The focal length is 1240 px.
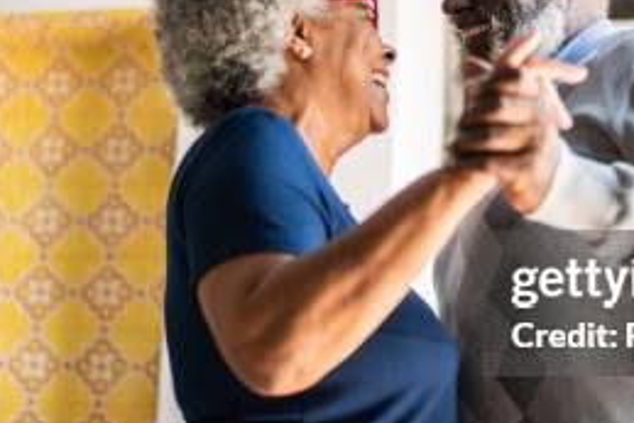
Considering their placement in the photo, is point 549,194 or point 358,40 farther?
point 358,40

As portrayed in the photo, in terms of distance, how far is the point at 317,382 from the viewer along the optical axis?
3.70 ft

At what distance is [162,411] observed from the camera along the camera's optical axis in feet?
9.26

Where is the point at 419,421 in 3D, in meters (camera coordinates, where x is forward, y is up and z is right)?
(1.20, -0.20, 0.10)

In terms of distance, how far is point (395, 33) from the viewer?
2733 mm

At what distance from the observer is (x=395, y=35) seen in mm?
2732

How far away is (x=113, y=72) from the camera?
3096mm

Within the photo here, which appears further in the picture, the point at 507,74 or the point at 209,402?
the point at 209,402

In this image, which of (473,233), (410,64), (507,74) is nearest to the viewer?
(507,74)

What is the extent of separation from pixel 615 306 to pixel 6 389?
2181 mm

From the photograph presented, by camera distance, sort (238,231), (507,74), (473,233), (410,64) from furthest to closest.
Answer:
(410,64)
(473,233)
(238,231)
(507,74)

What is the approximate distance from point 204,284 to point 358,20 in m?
0.44

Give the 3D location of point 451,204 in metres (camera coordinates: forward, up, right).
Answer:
(0.97, 0.01, 0.11)

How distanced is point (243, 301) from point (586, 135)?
40 centimetres

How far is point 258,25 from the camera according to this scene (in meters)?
1.34

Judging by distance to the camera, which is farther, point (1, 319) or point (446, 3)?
point (1, 319)

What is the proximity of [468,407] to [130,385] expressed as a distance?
1.80 meters

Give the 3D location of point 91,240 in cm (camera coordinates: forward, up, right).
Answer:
(307, -7, -55)

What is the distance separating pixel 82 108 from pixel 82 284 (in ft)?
1.45

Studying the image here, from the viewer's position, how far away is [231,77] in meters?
1.33

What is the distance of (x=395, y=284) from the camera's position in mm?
1009

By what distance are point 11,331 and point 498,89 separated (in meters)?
2.37

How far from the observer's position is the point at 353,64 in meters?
1.38
